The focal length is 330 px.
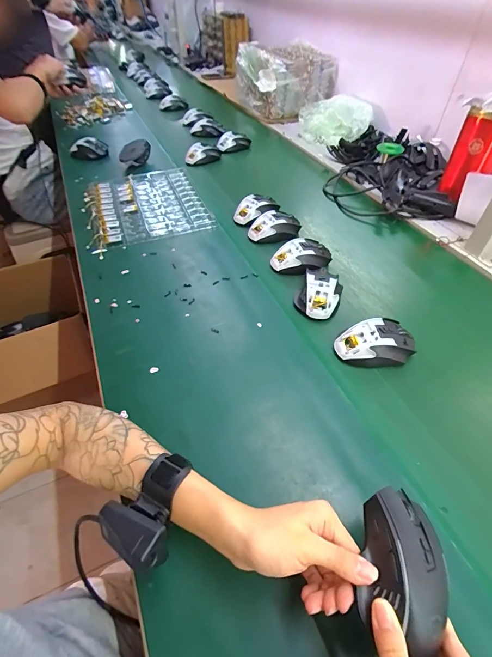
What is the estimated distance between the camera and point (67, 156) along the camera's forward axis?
38.45 inches

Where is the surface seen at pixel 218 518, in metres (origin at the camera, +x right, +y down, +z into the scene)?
(-0.023, 0.159, 0.276)

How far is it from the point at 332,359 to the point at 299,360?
52 millimetres

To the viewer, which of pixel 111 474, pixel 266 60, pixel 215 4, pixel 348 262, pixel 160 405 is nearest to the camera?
pixel 111 474

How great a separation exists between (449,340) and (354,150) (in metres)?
0.572

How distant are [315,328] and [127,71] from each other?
6.382ft

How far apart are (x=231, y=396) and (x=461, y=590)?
305mm

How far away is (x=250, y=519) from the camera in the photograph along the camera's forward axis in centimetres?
27.6

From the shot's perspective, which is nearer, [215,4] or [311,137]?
[311,137]

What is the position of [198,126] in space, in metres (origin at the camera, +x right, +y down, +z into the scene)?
(-0.162, -0.688, 1.120)

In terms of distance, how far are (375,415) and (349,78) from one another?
1289 mm

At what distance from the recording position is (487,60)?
0.756m

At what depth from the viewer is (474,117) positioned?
2.196 ft

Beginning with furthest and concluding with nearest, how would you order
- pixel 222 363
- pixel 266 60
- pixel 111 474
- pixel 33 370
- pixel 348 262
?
pixel 266 60, pixel 33 370, pixel 348 262, pixel 222 363, pixel 111 474

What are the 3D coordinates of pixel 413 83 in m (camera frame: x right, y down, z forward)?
(0.522, -0.760, 1.022)

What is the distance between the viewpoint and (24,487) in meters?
1.058

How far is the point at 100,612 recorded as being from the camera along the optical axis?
15.12 inches

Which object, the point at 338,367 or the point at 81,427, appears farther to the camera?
the point at 338,367

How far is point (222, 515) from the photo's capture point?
10.85 inches

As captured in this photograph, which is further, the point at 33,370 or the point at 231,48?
the point at 231,48

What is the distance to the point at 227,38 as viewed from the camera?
1551 mm

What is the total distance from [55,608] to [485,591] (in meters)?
0.459

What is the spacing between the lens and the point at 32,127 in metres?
1.195
